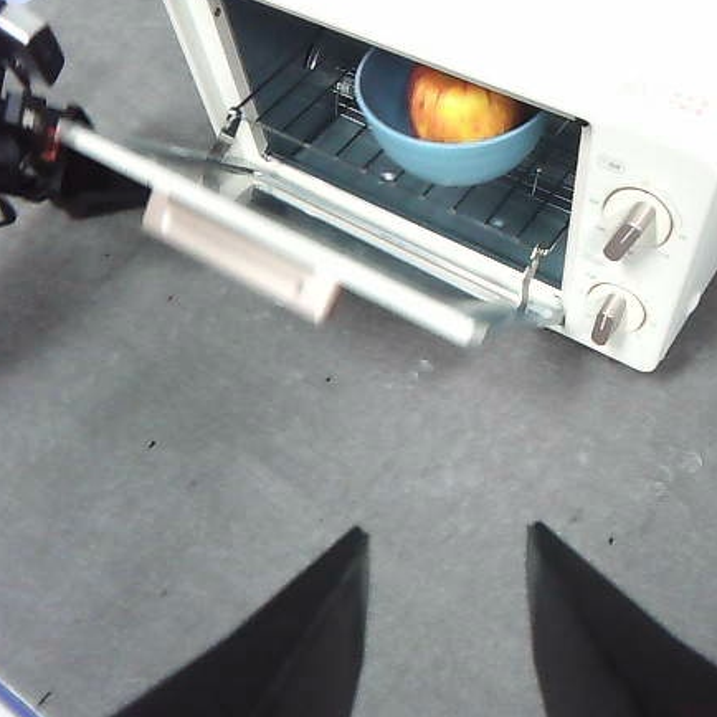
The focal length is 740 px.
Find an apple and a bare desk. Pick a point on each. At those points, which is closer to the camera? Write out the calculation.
Apple: at (460, 103), depth ≈ 41.2 cm
Bare desk: at (448, 456), depth ≈ 47.9 cm
Compare the depths: 41.2 < 47.9
Closer to the camera: apple
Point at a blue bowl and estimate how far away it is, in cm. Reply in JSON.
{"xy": [455, 161], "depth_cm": 42.1}
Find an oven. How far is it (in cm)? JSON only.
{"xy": [679, 126], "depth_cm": 33.6}
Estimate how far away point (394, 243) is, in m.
0.54
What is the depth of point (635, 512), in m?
0.45
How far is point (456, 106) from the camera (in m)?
0.41
